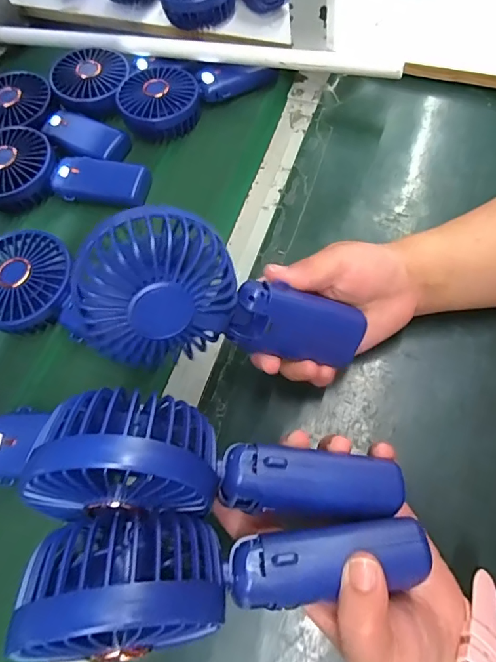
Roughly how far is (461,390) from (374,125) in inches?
10.95

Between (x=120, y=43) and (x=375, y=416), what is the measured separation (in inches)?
18.95

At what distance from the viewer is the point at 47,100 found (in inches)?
18.43

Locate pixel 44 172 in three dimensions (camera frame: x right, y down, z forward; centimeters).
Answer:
(-20.2, -15.9, 43.6)

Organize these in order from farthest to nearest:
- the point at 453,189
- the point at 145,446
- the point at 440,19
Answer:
1. the point at 440,19
2. the point at 453,189
3. the point at 145,446

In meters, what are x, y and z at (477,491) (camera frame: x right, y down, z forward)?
(0.155, 0.103, 0.323)

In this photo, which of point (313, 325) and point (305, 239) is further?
point (305, 239)

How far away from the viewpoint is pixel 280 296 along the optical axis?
279 millimetres

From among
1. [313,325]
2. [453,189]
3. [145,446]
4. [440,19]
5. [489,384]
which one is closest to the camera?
[145,446]

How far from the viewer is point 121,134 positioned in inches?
17.80

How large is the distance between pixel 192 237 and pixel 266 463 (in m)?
0.122

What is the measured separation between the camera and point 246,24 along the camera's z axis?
0.475 meters

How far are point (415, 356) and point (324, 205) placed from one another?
0.511 ft

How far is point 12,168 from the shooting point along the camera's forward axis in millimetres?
435

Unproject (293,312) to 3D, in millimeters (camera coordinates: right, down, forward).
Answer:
(29, -14, 285)

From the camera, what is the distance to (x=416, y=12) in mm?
443

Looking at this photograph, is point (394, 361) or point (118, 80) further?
point (118, 80)

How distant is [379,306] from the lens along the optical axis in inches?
12.35

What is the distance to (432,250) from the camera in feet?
1.016

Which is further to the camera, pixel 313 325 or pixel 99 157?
pixel 99 157

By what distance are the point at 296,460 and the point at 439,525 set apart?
13.5cm

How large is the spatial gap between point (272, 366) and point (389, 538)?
0.108 metres

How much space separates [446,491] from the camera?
1.068 feet
